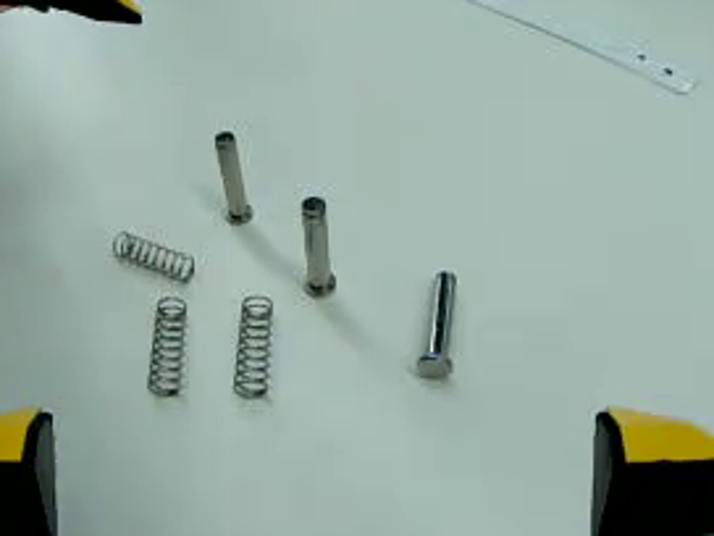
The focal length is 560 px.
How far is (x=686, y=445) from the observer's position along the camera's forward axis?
0.091 meters

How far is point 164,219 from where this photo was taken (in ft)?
1.111

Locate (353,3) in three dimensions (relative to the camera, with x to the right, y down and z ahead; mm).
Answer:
(-2, -296, 575)

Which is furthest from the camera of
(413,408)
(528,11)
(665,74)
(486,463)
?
(528,11)

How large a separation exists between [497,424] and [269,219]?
183mm

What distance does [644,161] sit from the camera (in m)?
0.369

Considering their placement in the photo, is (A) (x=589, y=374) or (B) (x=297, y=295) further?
(B) (x=297, y=295)

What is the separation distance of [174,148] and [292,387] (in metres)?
0.222

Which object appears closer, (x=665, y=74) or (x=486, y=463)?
(x=486, y=463)

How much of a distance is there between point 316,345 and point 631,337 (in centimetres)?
16.6

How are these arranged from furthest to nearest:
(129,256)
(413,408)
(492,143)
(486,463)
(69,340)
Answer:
(492,143), (129,256), (69,340), (413,408), (486,463)

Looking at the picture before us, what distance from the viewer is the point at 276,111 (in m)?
0.420

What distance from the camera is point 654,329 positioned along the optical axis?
0.272 metres

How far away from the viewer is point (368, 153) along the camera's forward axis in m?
0.381

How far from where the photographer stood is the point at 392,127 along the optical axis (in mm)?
404

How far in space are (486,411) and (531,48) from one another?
1.266 feet

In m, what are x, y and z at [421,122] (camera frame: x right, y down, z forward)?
(0.050, -0.109, 0.407)

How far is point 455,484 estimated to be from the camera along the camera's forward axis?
0.739ft

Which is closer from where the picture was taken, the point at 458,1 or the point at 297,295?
the point at 297,295

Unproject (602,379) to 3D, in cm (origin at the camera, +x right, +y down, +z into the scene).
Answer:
(12.2, 6.0, 25.5)

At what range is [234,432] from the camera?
0.798 ft

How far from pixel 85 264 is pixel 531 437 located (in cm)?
26.7

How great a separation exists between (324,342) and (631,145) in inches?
11.10
